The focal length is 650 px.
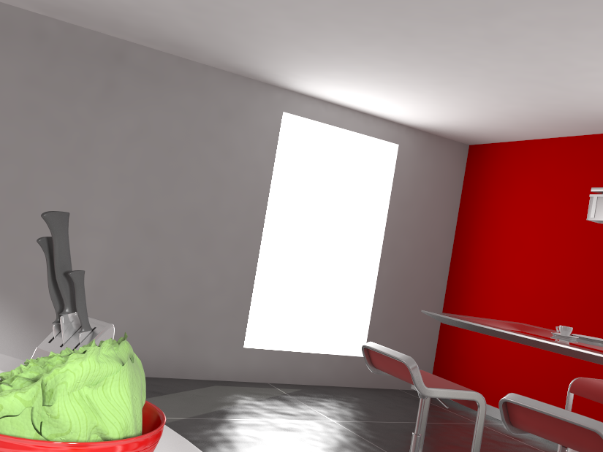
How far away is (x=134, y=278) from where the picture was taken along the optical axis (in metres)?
5.14

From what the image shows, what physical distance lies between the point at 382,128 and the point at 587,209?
197 cm

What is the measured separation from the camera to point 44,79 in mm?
4753

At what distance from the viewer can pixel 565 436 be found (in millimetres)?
2041

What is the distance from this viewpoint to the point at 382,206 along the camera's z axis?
6424 mm

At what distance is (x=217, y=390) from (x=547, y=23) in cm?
355

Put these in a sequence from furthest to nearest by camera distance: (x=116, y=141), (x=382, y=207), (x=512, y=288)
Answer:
(x=382, y=207)
(x=512, y=288)
(x=116, y=141)

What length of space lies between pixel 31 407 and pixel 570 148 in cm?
579

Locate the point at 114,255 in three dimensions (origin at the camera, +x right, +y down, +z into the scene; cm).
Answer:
(-146, 23, 506)

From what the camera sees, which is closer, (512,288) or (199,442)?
(199,442)

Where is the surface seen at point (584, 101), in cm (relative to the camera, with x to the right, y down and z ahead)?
(202, -89, 465)

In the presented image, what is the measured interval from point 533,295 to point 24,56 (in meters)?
4.60

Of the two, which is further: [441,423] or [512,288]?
[512,288]

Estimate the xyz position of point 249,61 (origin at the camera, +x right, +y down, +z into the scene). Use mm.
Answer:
(-404, -1277, 5056)

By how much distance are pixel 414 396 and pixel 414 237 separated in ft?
5.11

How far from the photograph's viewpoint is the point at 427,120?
6.04 m

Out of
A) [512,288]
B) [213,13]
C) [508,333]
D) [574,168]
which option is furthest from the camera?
[512,288]

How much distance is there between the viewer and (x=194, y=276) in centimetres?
539

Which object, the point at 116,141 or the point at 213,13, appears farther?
the point at 116,141

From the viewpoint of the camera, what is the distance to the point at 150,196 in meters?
5.18

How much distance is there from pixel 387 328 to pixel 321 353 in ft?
2.54

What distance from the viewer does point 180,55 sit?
522cm

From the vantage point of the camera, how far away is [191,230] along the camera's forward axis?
5.36 m
